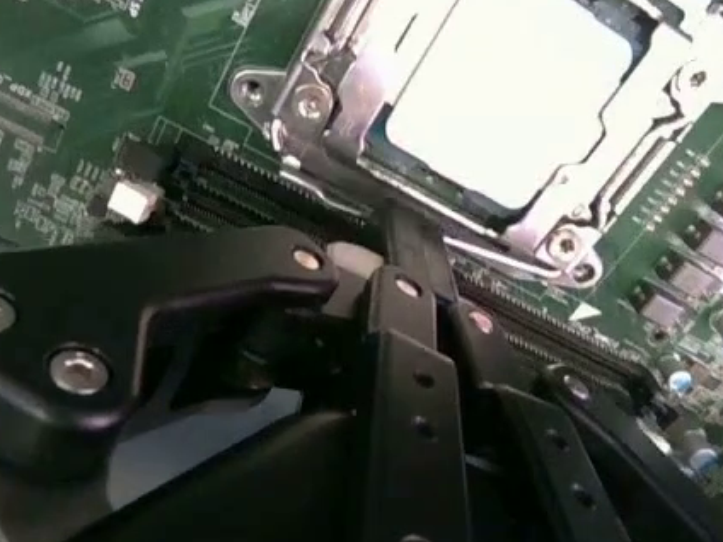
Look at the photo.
(1) depth from camera for the spot at pixel (536, 208)
Round it.
Solution: The distance from the camera to the spot at pixel (536, 208) is 16 cm.
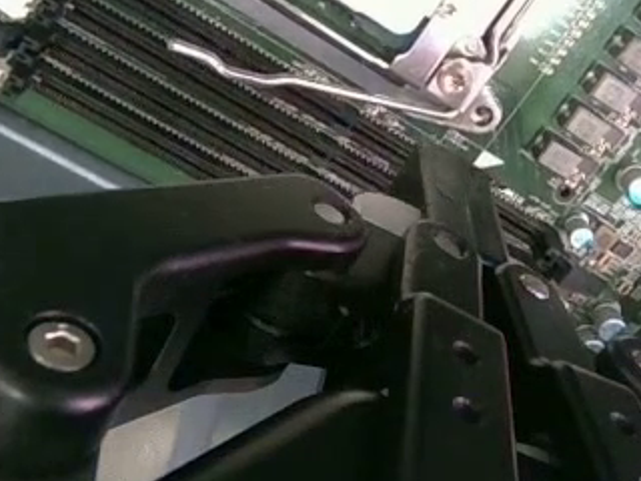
(2) depth from camera for the spot at pixel (639, 149)
Round it.
Solution: The distance from the camera to the spot at pixel (639, 149) is 20 cm.
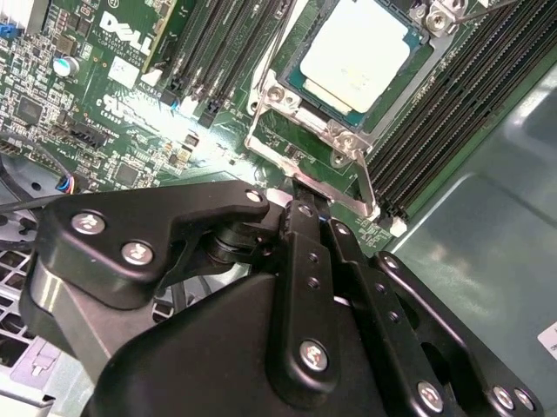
(3) depth from camera for the spot at pixel (218, 358)
Round it.
Solution: The distance from the camera to the spot at pixel (218, 358) is 6 cm.
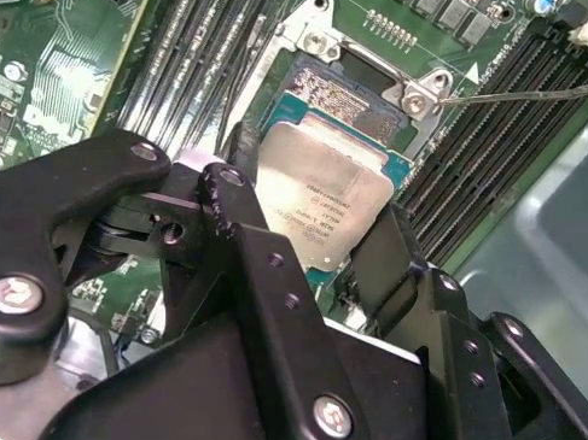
(4) depth from camera for the spot at pixel (523, 207)
Round it.
Solution: The distance from the camera to the spot at pixel (523, 207) is 22 cm.
